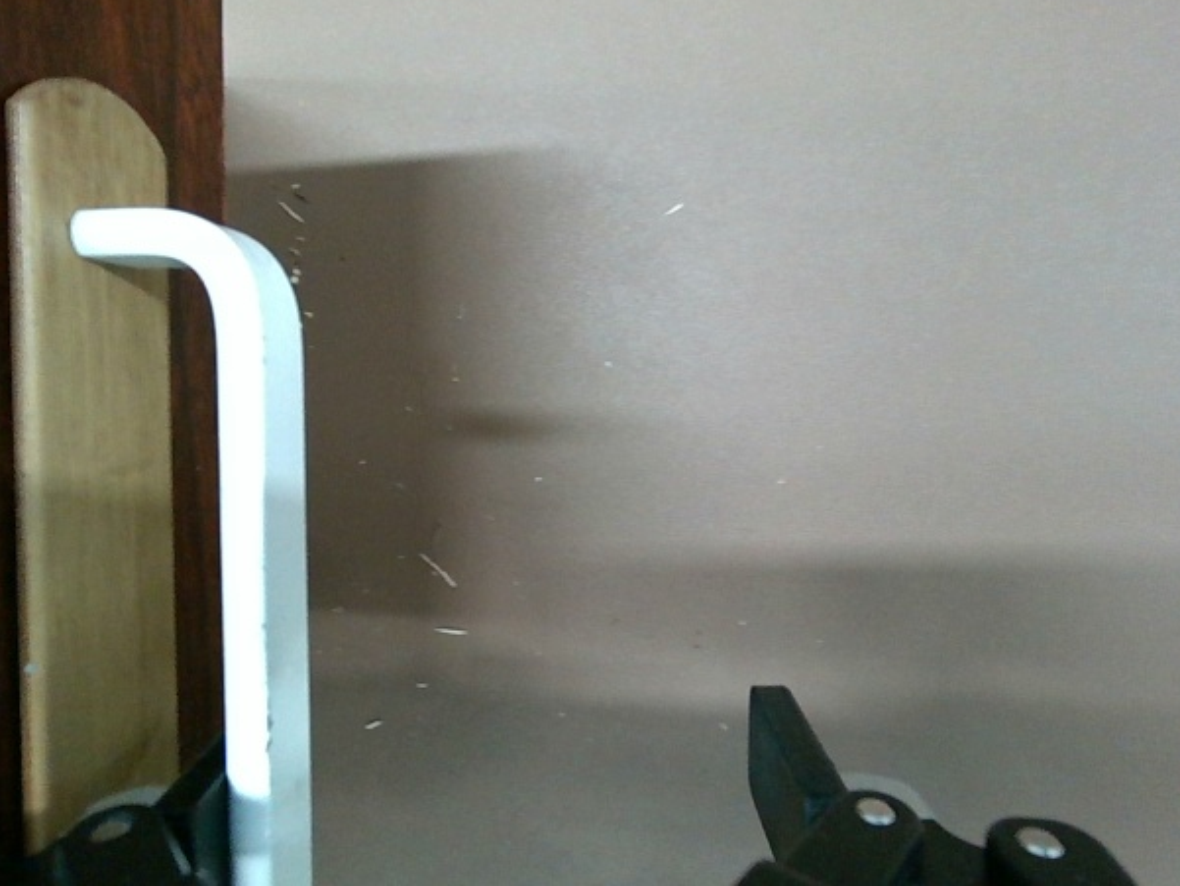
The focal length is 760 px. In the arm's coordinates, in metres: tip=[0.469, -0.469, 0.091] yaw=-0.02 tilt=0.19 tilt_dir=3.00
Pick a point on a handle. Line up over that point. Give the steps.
Handle: at (262, 533)
Spot straight below the gripper: (603, 583)
Error right in the picture ≈ -0.025 m
Error up in the picture ≈ 0.050 m
Picture right, in the arm's axes = (cos(yaw), sin(yaw)) = (cos(-0.02), sin(-0.02)) = (1.000, -0.020)
Picture up, in the arm's axes = (-sin(yaw), cos(yaw)) = (0.020, 1.000)
Move = error right · picture right + error up · picture up = -0.025 · (1.000, -0.020) + 0.050 · (0.020, 1.000) = (-0.024, 0.051) m
Goal = tip + move = (0.469, -0.469) + (-0.024, 0.051) = (0.445, -0.418) m
Distance to move = √((-0.024)² + 0.051²) = 0.056 m
Lined up to begin with (within 0.02 m)? 0.056 ≥ 0.02, so no
